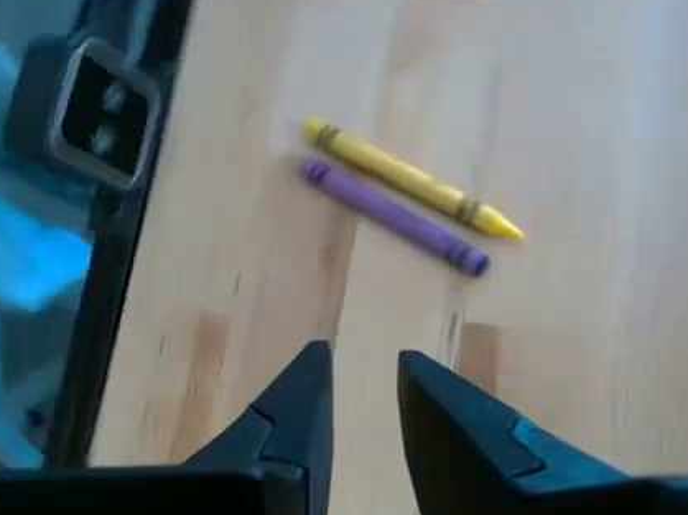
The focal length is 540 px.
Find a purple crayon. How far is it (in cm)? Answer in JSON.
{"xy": [326, 178], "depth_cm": 20.5}
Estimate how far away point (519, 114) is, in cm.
19.2
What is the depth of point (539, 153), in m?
0.188
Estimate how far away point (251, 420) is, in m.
0.071
